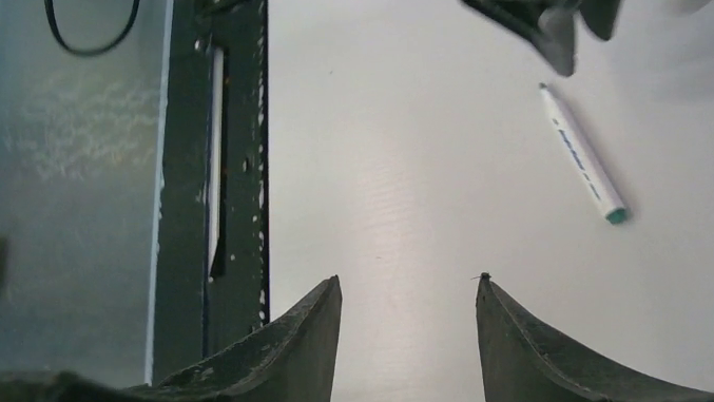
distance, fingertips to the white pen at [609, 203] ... 18.3 cm.
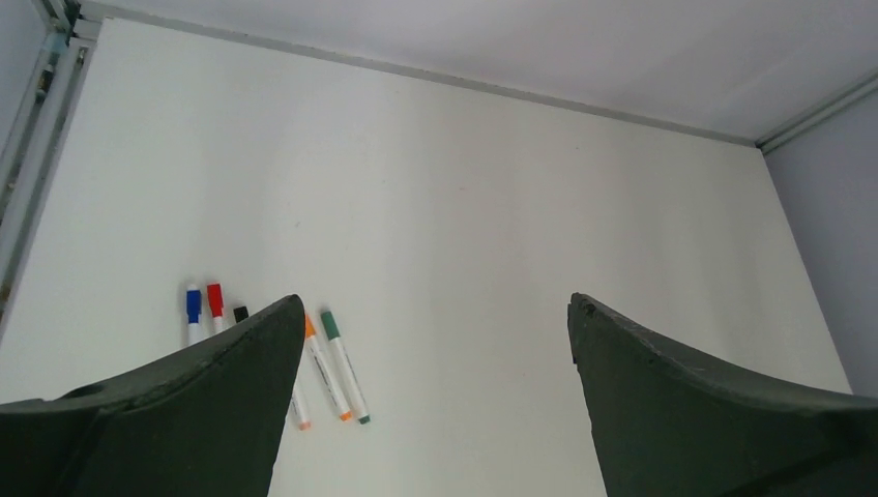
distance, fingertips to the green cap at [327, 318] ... 35.7 cm.
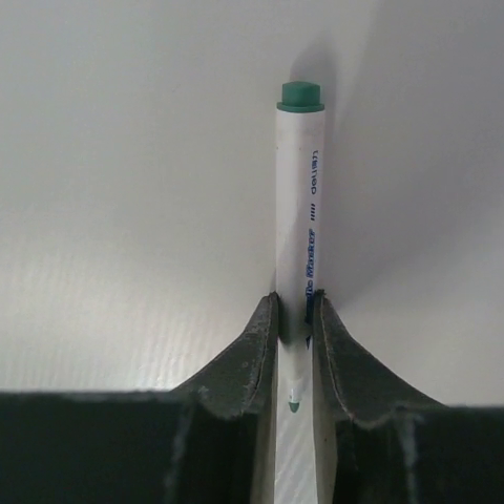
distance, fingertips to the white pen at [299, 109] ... 6.2 cm.
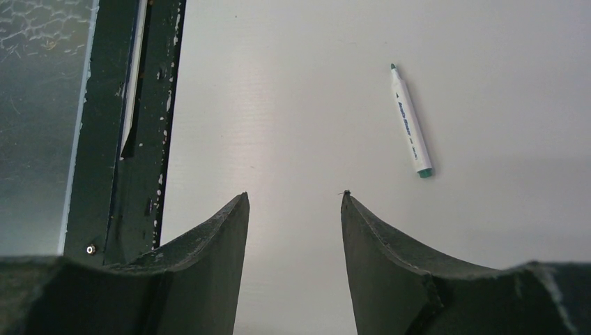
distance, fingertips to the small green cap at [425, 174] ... 16.6 cm.
